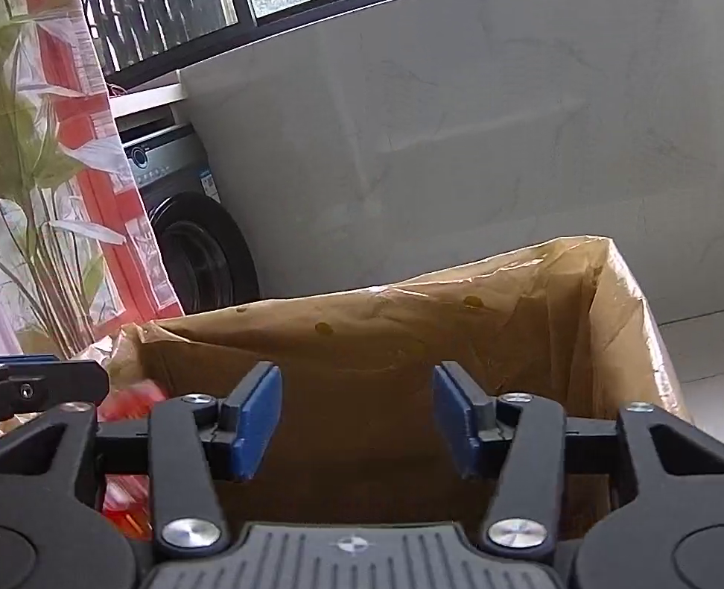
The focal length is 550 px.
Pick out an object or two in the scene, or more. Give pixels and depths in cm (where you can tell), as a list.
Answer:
- washing machine (186, 223): 125.8 cm
- box (395, 342): 29.3 cm
- red snack packet (126, 493)

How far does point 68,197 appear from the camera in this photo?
26.34 inches

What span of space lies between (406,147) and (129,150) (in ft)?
2.175

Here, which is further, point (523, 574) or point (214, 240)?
point (214, 240)

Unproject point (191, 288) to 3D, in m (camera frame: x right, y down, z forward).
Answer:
(-0.407, -0.011, 1.294)

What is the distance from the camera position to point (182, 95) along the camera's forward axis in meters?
1.359

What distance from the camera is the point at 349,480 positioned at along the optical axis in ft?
1.070

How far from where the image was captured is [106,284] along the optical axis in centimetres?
72.6

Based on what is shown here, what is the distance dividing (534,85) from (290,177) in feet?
2.194

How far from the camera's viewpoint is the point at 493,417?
101 mm

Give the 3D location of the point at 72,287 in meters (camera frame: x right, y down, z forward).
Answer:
(-0.385, -0.003, 0.672)

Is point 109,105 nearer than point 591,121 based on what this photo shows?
Yes

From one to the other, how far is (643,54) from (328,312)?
3.954 ft

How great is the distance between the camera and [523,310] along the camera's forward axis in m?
0.268

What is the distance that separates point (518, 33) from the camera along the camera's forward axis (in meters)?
1.161

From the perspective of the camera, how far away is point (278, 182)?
1448 mm

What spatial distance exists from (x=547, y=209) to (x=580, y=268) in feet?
3.799
